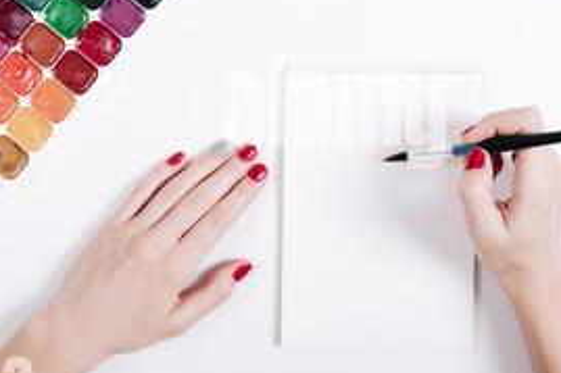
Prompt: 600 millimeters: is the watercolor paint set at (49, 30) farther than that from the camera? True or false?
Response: true

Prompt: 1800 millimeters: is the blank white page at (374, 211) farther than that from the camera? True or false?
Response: false

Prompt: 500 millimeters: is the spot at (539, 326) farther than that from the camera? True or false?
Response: true

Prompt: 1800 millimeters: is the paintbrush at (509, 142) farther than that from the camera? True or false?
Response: false

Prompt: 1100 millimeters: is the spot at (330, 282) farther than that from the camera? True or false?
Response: false

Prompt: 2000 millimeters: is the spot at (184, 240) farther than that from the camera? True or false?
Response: false

